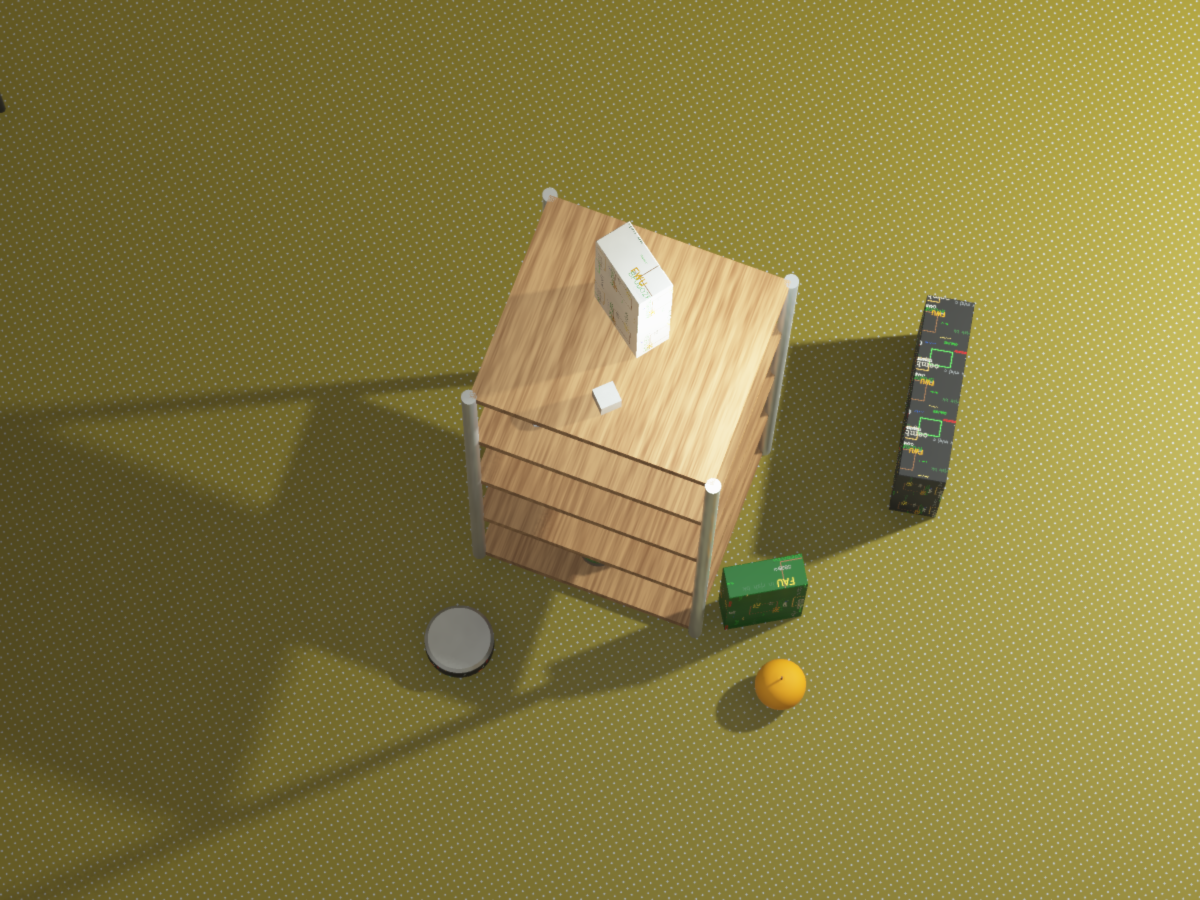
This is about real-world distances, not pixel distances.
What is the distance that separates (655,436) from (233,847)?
2.937ft

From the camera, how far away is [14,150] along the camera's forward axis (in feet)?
18.299

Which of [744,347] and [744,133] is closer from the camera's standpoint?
[744,347]

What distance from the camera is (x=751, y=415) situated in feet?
16.841

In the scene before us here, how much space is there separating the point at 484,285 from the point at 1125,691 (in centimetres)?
94.7

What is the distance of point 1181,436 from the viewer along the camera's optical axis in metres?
5.486

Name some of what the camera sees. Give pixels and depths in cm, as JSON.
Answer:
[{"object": "cube", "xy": [606, 398], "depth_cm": 477.1}, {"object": "box", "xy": [762, 591], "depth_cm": 526.2}]

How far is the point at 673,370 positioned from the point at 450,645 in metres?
0.701

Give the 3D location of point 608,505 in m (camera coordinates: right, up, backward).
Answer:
(0.010, -0.064, -5.101)

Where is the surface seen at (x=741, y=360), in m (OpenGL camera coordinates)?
(0.155, 0.098, -4.810)

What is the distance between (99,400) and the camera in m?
5.487

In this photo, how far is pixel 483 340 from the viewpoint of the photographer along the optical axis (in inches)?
217.05

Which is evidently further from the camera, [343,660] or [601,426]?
[343,660]

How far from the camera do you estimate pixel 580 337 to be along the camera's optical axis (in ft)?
15.799

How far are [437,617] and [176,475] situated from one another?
1.245 ft

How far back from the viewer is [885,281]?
5539 mm

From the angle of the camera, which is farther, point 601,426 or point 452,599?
point 452,599

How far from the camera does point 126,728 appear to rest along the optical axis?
537.2 cm
